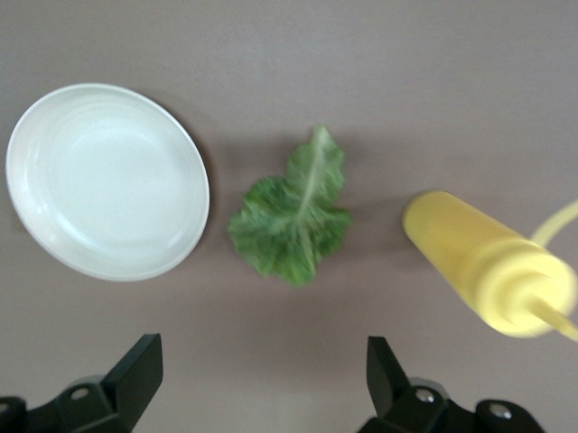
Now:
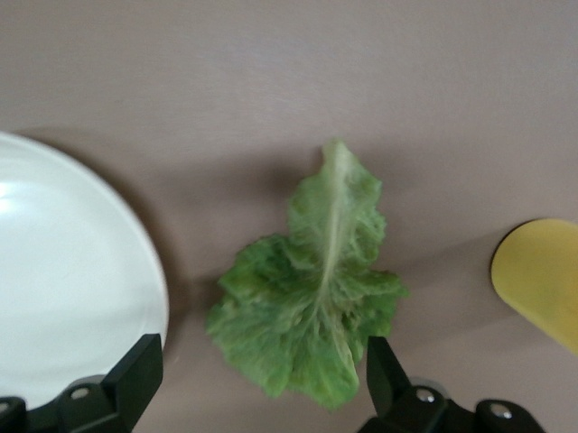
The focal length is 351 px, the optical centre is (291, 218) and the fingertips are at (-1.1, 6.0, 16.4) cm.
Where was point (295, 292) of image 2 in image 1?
[285, 212]
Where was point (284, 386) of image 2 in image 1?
[269, 271]
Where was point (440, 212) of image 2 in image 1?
[378, 177]
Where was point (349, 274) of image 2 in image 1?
[318, 205]
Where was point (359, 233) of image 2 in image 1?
[327, 181]
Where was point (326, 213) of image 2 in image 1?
[309, 166]
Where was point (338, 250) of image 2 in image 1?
[313, 189]
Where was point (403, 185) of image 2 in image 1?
[358, 158]
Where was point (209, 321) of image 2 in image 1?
[230, 222]
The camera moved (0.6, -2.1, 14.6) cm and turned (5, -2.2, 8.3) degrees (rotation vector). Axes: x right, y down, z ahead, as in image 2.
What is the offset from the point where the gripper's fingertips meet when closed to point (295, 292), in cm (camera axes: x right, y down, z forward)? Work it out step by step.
Match in image 1: (285, 212)
Lens distortion: small
Corrected for the turn = (285, 212) rotated by (-5, 2.2, -8.3) degrees = (300, 243)
Disparity in y = 243 - 292 = -49 px
Pixels from centre = 243 - 218 = 25 px
Depth = (focal length · move down - pixels from centre · move ahead) / disparity = (351 · (-2.1) - 25 · 14.6) / (-49) = (-737.1 - 365) / (-49) = -1102.1 / (-49) = 22.5 cm
Right of the camera = (x - centre x) · depth / focal length = (295 - 291) · 22.5 / 351 = 0.3 cm
Down from the camera = (y - centre y) · depth / focal length = (292 - 218) · 22.5 / 351 = 4.7 cm
From the fingertips = (right, down, depth) - fingertips = (0.3, 4.7, 22.5) - (-1.1, 6.0, 16.4) = (1.4, -1.3, 6.1) cm
Would closing now pinch that exact spot? no
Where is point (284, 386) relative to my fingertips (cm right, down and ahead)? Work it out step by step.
Match in image 1: (269, 271)
Lens distortion: small
Corrected for the turn = (269, 271) rotated by (-5, 2.2, -8.3) degrees = (292, 304)
Disparity in y = 304 - 386 = -82 px
Pixels from centre = 304 - 218 = 86 px
Depth = (focal length · move down - pixels from centre · move ahead) / disparity = (351 · (-2.1) - 86 · 14.6) / (-82) = (-737.1 - 1255.6) / (-82) = -1992.7 / (-82) = 24.3 cm
Right of the camera = (x - centre x) · depth / focal length = (284 - 291) · 24.3 / 351 = -0.5 cm
Down from the camera = (y - centre y) · depth / focal length = (386 - 218) · 24.3 / 351 = 11.6 cm
From the fingertips = (right, down, depth) - fingertips = (-0.5, 11.6, 24.3) - (-1.1, 6.0, 16.4) = (0.6, 5.6, 7.9) cm
Would closing now pinch that exact spot? no
